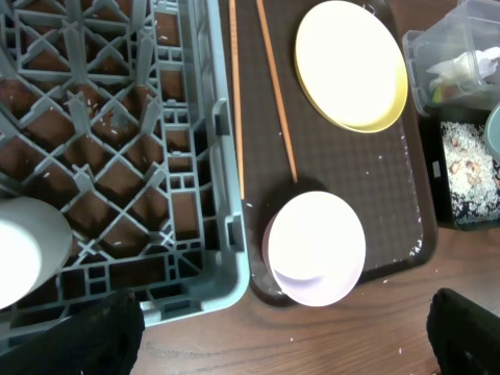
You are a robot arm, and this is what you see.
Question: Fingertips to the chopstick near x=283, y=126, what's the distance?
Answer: 0.332 m

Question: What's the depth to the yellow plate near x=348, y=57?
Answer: 0.469 m

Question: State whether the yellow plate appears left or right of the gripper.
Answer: Right

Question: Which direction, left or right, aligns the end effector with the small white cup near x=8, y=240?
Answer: Left

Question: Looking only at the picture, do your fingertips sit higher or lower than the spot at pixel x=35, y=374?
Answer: Higher

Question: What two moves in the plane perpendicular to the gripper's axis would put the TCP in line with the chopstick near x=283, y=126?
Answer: 0.004 m right, 0.041 m down

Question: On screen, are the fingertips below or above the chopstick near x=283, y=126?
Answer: Below

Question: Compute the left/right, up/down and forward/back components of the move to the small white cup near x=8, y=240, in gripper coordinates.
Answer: 0.160 m left, 0.043 m down, 0.093 m forward

